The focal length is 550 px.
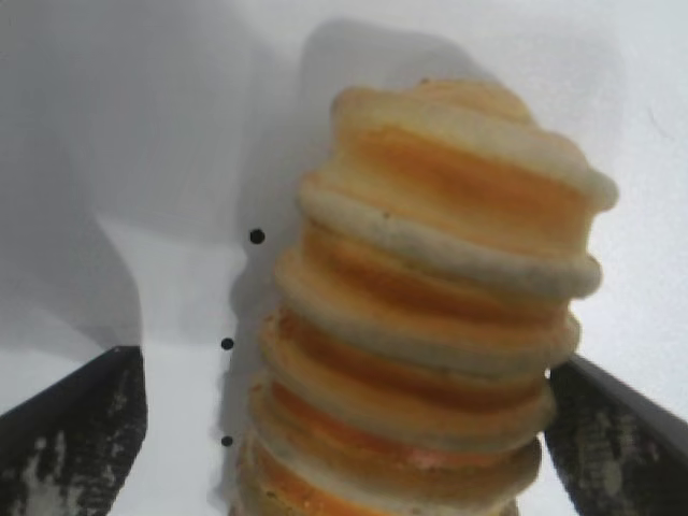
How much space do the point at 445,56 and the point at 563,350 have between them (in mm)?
64

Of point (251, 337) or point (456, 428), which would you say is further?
point (251, 337)

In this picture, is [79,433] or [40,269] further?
[40,269]

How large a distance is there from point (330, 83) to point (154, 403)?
0.090 metres

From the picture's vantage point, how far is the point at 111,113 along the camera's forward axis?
121 mm

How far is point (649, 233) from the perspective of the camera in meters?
0.132

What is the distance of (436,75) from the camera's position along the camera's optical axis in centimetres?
11.8

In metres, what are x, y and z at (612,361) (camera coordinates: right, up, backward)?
(0.067, -0.029, -0.141)

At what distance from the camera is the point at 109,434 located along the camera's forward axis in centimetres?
10.4

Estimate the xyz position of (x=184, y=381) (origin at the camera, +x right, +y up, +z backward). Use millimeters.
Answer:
(-41, -34, -139)

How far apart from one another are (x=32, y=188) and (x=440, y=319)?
0.096 m

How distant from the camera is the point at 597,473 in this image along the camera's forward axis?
0.333 feet

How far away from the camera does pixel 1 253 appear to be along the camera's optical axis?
5.11 inches

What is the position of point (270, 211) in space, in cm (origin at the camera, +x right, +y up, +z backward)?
(-1.8, 0.8, -12.7)

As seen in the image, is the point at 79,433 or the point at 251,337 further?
the point at 251,337

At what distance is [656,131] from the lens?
12.5 centimetres

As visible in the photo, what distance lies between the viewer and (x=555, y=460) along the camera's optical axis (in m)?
0.118

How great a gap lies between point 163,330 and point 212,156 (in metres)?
0.045

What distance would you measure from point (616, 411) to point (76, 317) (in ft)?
0.390

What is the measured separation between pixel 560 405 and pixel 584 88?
0.224ft

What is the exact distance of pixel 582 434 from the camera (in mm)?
107
